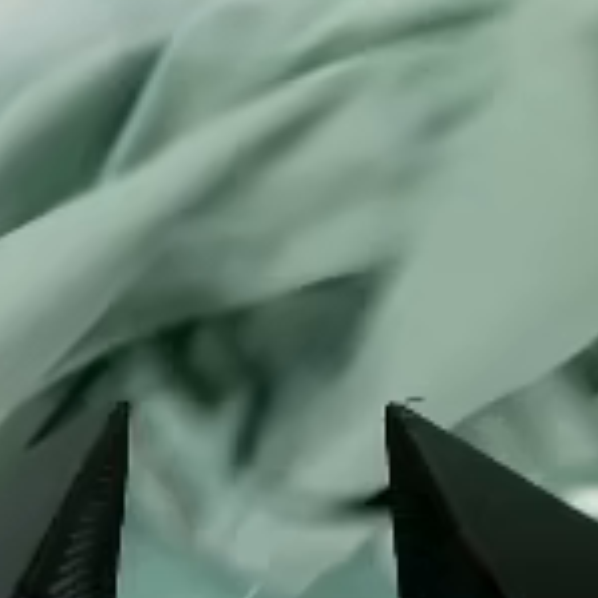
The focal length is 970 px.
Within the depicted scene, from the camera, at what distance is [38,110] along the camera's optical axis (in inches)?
13.90

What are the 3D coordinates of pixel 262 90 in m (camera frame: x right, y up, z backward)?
(-0.014, 0.079, -0.362)

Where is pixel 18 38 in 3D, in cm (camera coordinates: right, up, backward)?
(-10.4, 9.7, -35.4)

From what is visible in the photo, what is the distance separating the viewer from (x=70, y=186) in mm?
357

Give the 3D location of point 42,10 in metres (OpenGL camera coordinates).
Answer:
(-0.095, 0.107, -0.354)

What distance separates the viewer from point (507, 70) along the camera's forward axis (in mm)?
373

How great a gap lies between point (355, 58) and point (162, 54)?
7.3 centimetres

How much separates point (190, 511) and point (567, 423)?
0.15 m

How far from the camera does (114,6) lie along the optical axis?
1.170ft

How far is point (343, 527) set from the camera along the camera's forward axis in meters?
0.38

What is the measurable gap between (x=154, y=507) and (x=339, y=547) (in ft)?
0.24

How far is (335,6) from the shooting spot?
0.36 metres

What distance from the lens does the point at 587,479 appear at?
0.39 metres

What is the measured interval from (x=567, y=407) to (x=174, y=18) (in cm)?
21.3

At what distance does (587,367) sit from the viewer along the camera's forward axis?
1.257ft

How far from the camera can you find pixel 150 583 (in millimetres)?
371

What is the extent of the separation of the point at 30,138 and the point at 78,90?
2.5 centimetres
